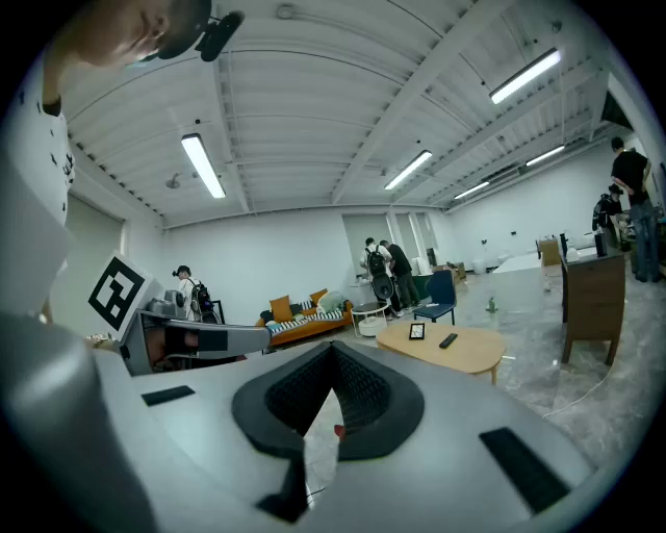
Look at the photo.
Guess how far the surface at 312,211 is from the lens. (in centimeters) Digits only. 351.7
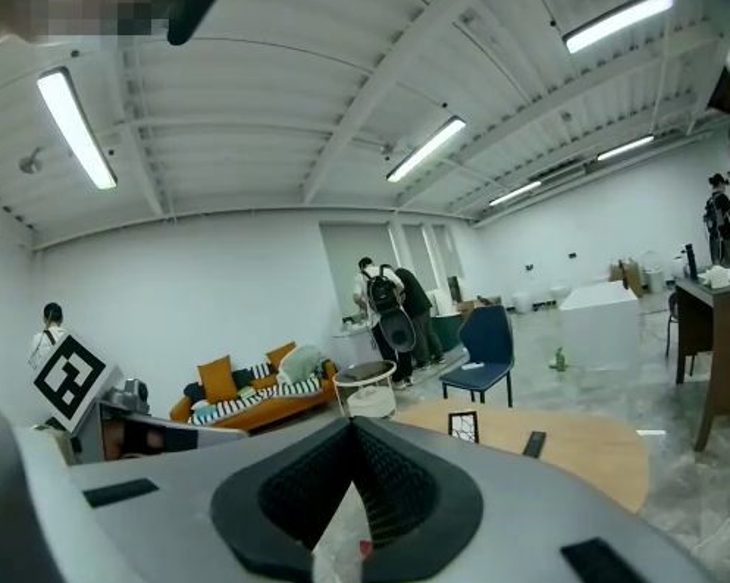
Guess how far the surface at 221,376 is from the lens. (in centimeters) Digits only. 201.4
